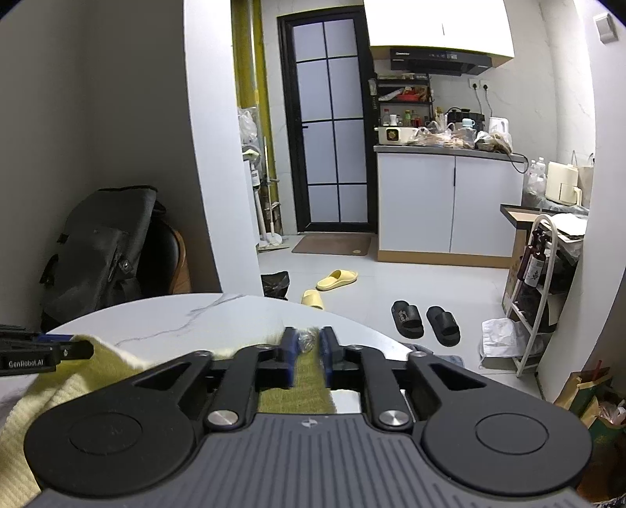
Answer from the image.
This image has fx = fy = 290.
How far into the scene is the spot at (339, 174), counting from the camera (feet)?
7.5
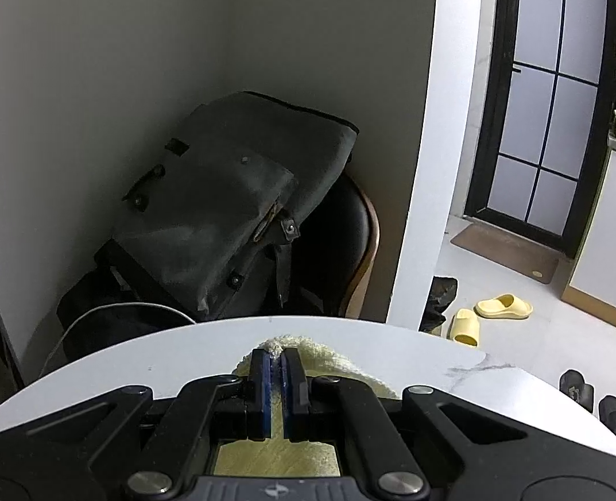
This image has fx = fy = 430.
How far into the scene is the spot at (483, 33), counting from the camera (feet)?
6.4
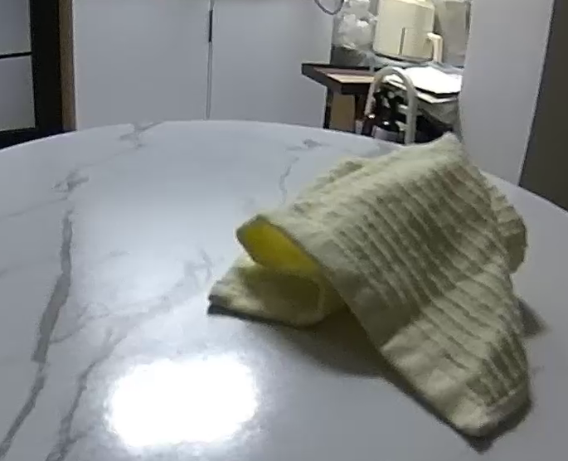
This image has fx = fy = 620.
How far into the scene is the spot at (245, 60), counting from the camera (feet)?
7.2
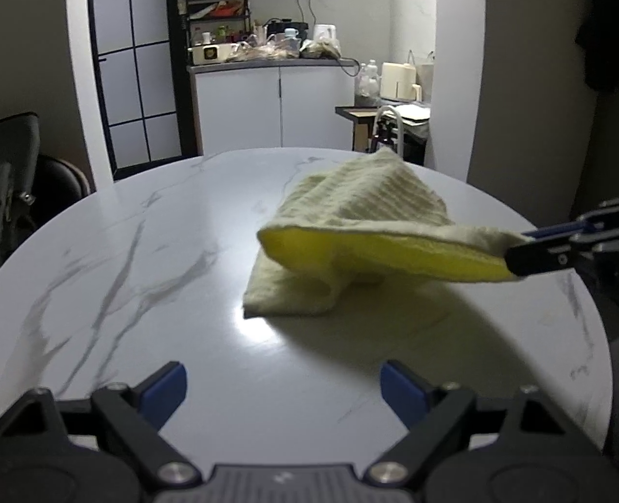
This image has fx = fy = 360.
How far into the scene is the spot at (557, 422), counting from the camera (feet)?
0.2
